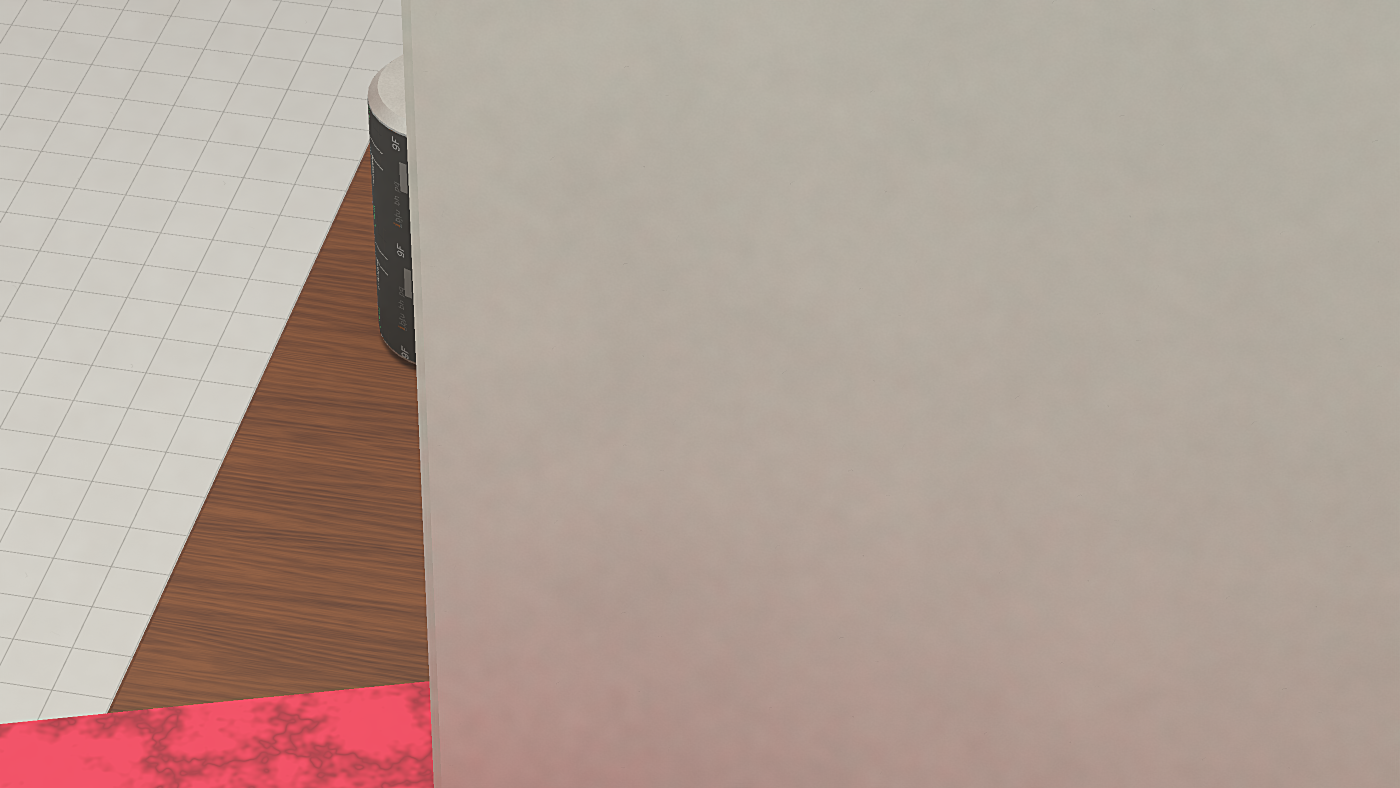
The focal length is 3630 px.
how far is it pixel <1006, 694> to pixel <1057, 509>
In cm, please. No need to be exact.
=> 8 cm
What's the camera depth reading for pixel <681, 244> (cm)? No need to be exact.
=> 108 cm
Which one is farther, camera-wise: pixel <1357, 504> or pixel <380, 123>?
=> pixel <380, 123>
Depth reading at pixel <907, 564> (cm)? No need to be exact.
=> 114 cm
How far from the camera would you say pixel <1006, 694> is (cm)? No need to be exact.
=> 117 cm
